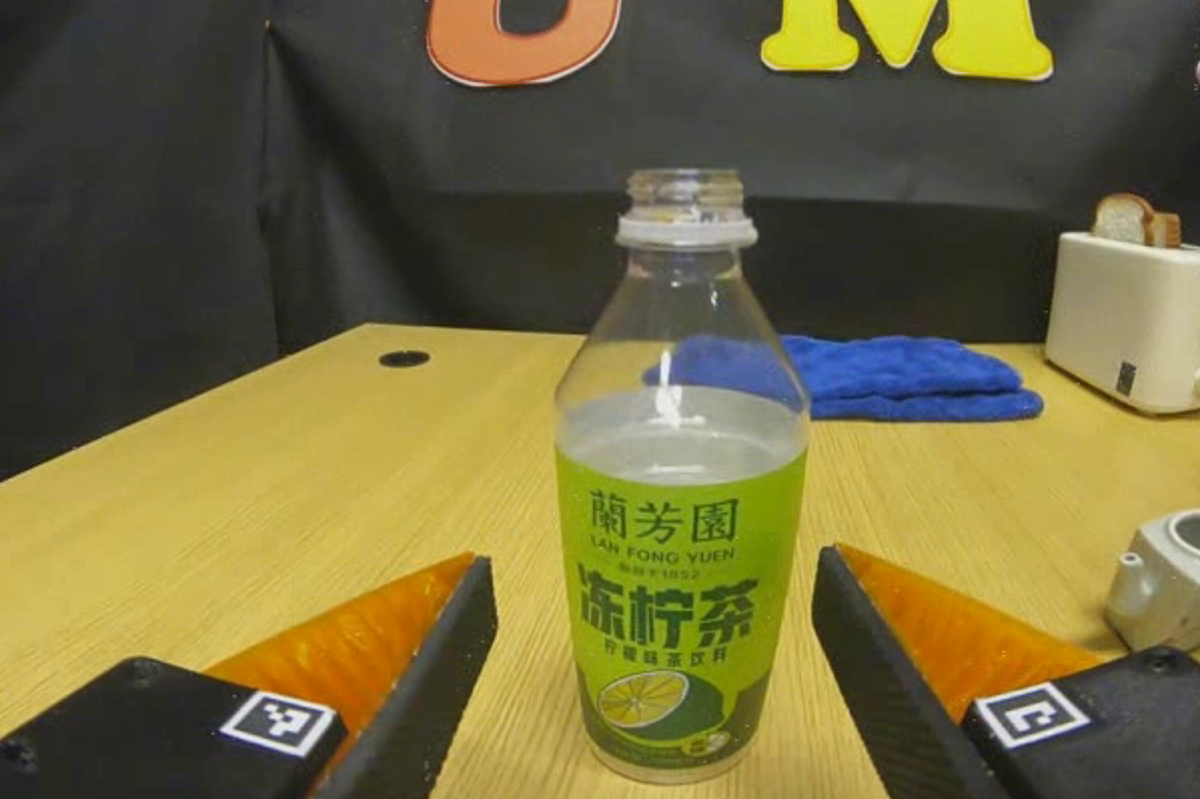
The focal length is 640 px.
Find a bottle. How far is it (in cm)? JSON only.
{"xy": [680, 481], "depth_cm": 12.7}
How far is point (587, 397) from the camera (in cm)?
13.8
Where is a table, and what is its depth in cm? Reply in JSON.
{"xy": [249, 515], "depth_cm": 32.0}
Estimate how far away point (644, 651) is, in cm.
13.7
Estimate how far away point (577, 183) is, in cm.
77.0
